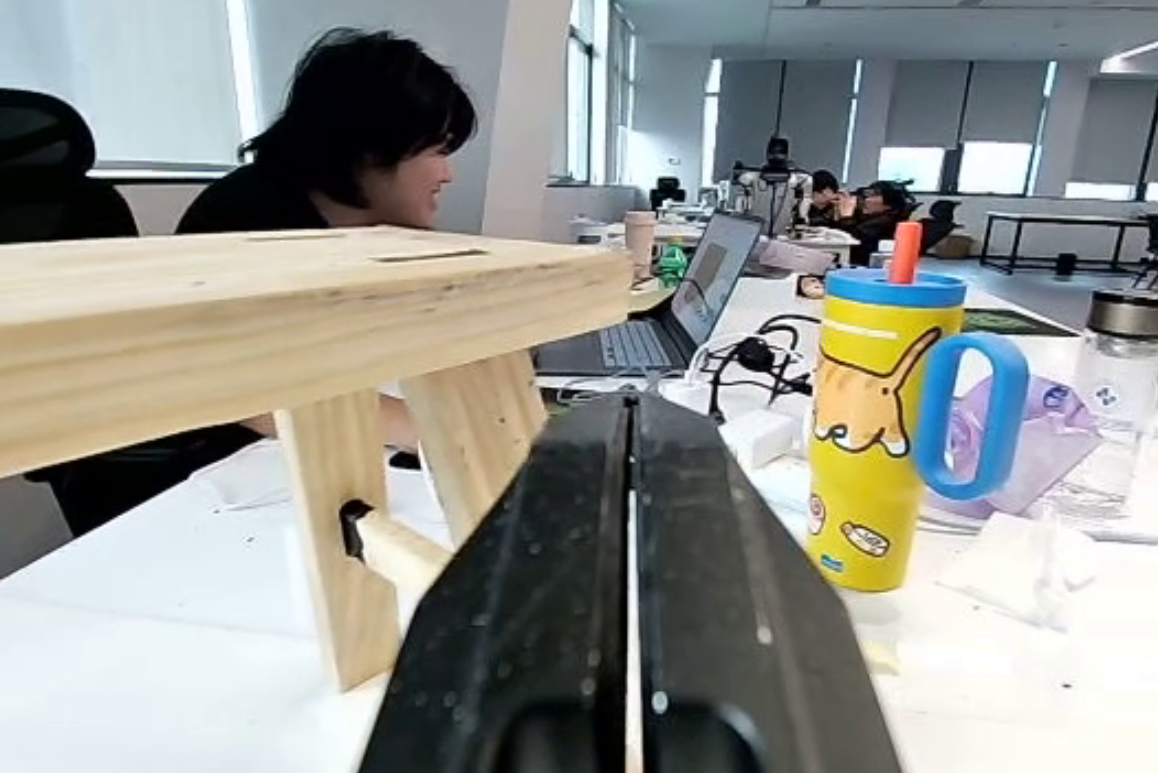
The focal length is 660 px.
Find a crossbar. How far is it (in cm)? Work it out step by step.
Position in the image: (408, 556)
Edges: (381, 574), (409, 529)
Apparent span = sqrt((409 - 381)^2 + (574 - 529)^2) = 53 px
Physical span: about 2.2 cm
Depth = focal length * physical span / apparent span = 660 * 2.2 / 53 = 27.4 cm
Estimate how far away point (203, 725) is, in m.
0.314
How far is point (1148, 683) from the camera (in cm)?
36.7
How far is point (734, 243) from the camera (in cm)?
104.4
